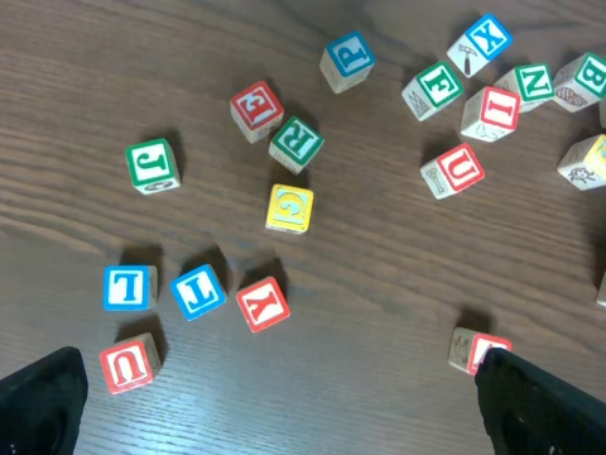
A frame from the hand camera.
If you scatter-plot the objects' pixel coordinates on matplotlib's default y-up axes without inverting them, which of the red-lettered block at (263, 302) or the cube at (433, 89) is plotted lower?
the cube
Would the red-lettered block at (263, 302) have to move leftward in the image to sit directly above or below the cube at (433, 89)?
no
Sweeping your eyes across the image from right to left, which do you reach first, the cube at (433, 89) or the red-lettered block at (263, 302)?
the cube
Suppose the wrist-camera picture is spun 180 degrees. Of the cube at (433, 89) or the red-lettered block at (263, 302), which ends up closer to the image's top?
the red-lettered block
